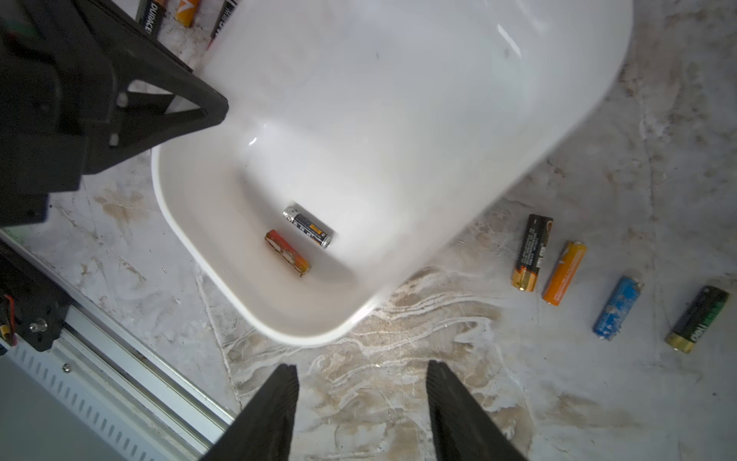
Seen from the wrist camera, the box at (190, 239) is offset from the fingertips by 107 millimetres to the left.
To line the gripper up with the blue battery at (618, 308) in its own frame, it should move 169 millimetres to the right and 33 millimetres down.
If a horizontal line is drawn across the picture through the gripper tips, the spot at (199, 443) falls below it.
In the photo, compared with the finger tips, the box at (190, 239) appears higher.
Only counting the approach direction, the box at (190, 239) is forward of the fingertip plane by 76 millimetres.
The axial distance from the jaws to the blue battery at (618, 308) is 71 millimetres.
